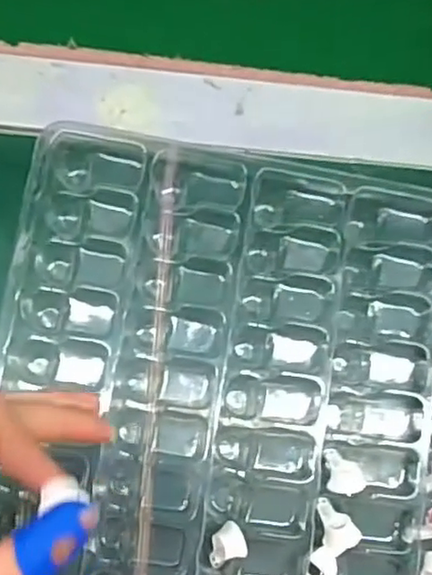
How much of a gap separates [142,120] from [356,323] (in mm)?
153

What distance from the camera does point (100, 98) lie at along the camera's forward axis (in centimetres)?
34.3

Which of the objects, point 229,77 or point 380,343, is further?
point 229,77

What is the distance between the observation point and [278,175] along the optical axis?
1.105 ft

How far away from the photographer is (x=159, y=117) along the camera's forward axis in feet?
1.127

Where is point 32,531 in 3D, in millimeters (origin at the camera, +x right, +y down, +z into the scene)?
(-52, 69, 171)

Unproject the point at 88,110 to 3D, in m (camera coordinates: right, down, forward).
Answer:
(-0.066, -0.090, 0.340)

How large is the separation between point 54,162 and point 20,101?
57 millimetres

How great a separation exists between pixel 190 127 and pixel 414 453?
0.654ft

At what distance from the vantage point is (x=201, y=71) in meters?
0.352

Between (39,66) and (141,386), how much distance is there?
17.6cm

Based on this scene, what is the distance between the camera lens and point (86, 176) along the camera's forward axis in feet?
1.067

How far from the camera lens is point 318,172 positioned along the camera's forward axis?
338mm

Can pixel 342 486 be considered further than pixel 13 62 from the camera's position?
No

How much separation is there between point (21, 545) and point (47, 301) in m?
0.157

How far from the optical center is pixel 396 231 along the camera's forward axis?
0.323m

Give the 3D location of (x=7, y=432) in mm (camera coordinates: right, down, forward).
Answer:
(-59, 42, 175)

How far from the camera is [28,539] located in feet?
0.557

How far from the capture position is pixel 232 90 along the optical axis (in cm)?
35.1

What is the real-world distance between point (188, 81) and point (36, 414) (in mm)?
219

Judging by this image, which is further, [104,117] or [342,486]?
[104,117]
